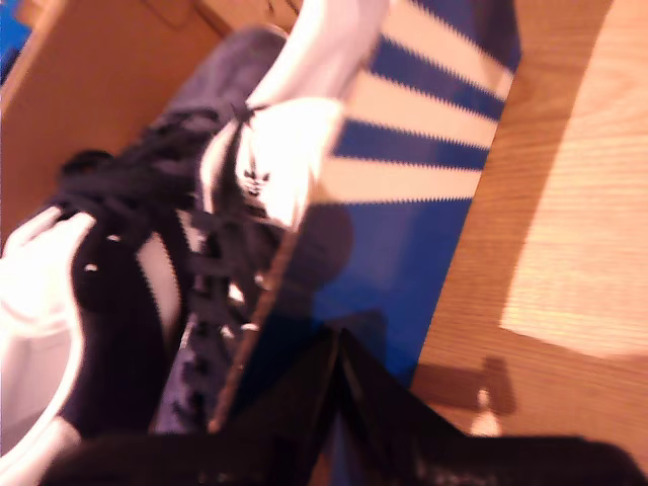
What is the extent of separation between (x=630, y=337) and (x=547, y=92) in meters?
0.117

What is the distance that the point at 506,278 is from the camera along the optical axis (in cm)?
19.9

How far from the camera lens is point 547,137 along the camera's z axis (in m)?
0.212

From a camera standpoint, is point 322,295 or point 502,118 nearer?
point 322,295

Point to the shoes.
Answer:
(153,254)

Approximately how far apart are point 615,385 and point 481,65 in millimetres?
130

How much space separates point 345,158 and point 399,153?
1.15 inches

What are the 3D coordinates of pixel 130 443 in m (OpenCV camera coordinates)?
(-0.025, 0.025, 0.057)

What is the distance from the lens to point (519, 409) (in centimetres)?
18.1

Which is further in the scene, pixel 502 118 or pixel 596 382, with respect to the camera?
pixel 502 118

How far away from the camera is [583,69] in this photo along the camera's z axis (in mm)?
215

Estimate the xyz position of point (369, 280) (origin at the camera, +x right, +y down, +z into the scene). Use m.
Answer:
(0.012, 0.012, 0.147)

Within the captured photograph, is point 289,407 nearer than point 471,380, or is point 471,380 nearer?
point 289,407

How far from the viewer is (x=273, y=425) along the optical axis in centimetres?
8.1

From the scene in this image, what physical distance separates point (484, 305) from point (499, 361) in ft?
0.080

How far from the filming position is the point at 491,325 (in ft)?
0.642

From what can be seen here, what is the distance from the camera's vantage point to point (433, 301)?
0.671 feet

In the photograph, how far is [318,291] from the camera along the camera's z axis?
125mm
